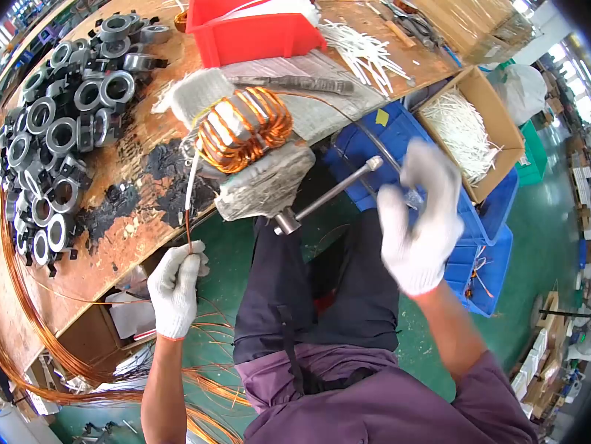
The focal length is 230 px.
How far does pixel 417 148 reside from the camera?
0.563 feet

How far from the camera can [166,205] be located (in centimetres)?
30.9

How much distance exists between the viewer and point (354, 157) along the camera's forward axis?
34.24 inches

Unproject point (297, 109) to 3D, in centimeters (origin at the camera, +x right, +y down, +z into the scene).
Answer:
(0.5, -19.1, 35.4)

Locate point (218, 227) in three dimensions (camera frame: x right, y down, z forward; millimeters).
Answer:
(-414, 26, 1184)

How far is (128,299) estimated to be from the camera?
0.698 meters

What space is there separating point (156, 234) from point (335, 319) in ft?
1.333

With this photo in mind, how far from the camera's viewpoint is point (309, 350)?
430 millimetres

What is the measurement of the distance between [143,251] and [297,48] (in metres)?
0.450

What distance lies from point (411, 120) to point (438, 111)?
0.206 m

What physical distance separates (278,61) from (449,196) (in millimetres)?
387

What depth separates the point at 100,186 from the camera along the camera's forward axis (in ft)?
0.961

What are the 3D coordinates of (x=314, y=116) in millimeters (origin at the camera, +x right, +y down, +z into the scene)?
(34, -177, 354)

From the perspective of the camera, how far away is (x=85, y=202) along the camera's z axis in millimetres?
284

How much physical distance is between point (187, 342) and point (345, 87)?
4.057 feet

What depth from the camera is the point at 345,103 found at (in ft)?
1.204

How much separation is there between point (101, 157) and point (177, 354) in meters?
0.377

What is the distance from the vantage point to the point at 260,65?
35.8cm
